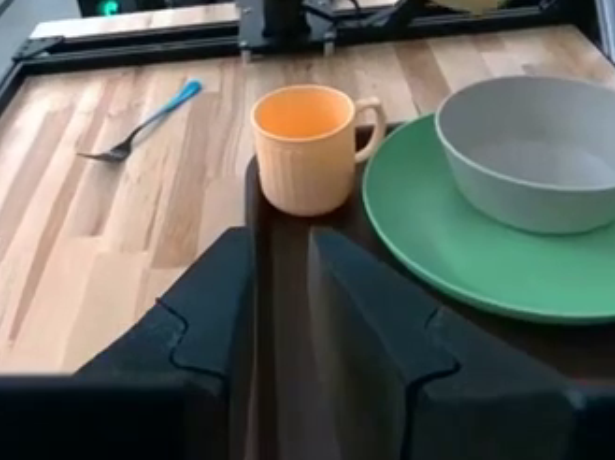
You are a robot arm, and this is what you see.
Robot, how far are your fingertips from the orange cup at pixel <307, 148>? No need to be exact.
37 centimetres in a straight line.
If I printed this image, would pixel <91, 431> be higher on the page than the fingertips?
No.
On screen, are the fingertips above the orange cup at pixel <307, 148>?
No.
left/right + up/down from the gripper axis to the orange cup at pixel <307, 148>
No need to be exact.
Shift 5 centimetres right and 10 centimetres down.
